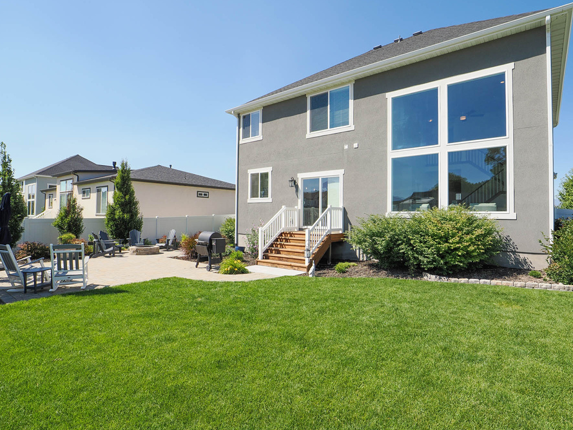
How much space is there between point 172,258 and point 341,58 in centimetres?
1211

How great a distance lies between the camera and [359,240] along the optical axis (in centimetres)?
886

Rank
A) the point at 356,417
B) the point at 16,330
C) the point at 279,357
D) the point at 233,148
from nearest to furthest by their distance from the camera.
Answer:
1. the point at 356,417
2. the point at 279,357
3. the point at 16,330
4. the point at 233,148

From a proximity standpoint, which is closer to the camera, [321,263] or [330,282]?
[330,282]

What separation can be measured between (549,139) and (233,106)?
39.6 feet

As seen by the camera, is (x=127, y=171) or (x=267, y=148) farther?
(x=127, y=171)

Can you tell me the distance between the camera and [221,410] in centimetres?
260

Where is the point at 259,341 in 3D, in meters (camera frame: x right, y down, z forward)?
(-0.34, 1.60, 4.00)

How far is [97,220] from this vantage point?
18037 millimetres

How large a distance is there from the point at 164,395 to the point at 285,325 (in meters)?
2.01

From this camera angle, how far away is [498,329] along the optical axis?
423 cm

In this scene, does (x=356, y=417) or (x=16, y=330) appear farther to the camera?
(x=16, y=330)

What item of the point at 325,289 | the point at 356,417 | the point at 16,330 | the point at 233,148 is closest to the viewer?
the point at 356,417

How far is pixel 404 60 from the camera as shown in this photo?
9.74m

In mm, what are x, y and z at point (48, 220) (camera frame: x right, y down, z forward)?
(-12041, 270, 16237)

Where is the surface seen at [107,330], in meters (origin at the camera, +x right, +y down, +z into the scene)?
(-2.47, 1.59, 4.45)

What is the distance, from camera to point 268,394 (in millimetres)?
2822

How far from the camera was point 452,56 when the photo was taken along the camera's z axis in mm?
9033

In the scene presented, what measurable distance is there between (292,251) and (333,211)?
211cm

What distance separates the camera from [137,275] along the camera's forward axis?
9139 mm

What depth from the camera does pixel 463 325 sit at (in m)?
4.44

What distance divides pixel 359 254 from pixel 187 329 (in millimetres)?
7308

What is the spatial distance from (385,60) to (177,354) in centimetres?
1033
